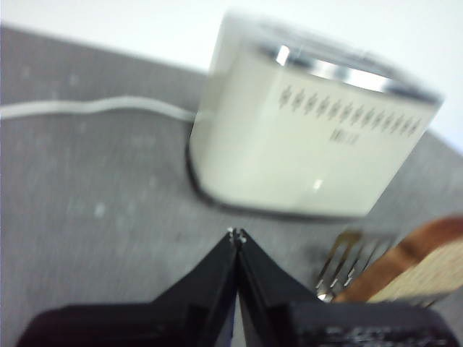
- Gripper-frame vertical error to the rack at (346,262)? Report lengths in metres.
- 0.154 m down
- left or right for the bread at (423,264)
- right
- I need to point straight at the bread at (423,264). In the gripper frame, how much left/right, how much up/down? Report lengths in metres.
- 0.128 m right; 0.066 m down
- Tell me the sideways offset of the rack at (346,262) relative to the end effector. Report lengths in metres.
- 0.125 m right
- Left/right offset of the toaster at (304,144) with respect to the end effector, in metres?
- 0.067 m right
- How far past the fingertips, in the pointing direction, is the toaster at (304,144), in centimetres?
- 20.3 cm
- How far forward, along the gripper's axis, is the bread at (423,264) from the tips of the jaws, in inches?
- 3.0 in
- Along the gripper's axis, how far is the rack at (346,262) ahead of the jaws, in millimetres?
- 200 mm
